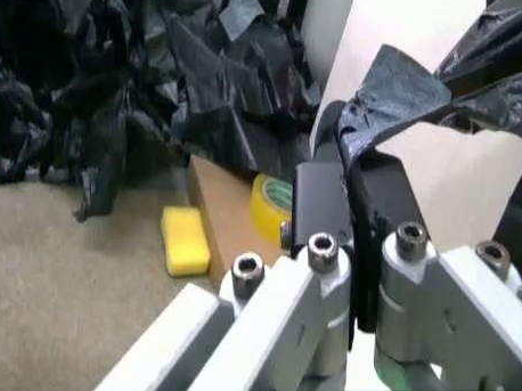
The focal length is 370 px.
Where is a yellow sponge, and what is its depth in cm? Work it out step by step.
Location: (186, 239)
Opposite edges: (164, 243), (207, 238)
Span in the image = sqrt((207 - 164)^2 + (243 - 238)^2) = 43 px
Physical span: about 7.4 cm
Distance = focal length * physical span / span in the image = 370 * 7.4 / 43 = 63.7 cm
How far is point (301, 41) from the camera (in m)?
1.075
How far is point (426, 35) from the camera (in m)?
0.621
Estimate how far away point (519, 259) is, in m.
0.411
